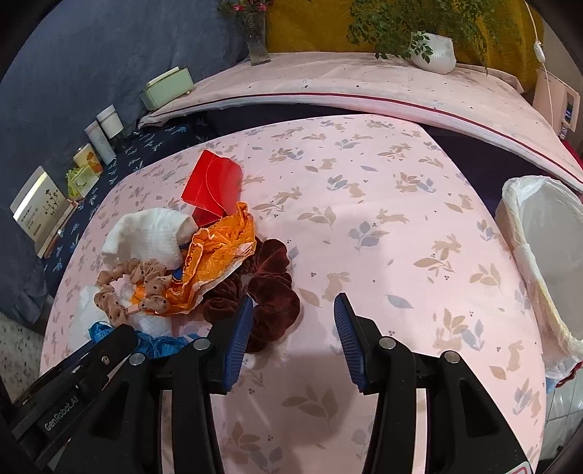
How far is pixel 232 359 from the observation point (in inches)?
2.94

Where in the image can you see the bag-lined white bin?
[539, 255]

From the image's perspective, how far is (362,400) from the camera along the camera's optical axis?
4.40 inches

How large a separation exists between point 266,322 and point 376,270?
90 mm

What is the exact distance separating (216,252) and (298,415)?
12.3 centimetres

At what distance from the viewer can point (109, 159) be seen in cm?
60.8

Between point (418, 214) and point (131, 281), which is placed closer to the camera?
point (131, 281)

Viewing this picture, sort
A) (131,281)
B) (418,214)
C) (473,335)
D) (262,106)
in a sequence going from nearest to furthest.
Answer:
(473,335)
(131,281)
(418,214)
(262,106)

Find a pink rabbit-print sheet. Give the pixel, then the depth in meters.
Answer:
[364, 226], 0.190 meters

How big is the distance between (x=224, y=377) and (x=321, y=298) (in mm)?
105

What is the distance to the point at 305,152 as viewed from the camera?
0.905 ft

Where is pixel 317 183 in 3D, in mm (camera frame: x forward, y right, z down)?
(235, 27, -66)

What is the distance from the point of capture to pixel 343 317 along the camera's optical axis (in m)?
0.10

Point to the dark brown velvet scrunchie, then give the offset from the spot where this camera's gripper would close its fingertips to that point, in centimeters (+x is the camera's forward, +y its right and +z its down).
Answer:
[272, 292], offset (1.1, -1.4, -0.7)

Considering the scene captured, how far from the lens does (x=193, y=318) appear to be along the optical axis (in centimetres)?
16.7

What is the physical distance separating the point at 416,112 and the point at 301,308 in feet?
1.15

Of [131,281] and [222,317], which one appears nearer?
[222,317]

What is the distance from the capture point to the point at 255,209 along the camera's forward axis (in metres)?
0.23

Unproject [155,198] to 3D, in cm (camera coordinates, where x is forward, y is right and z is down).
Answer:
(29.2, -20.8, -7.1)

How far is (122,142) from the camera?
2.170 feet
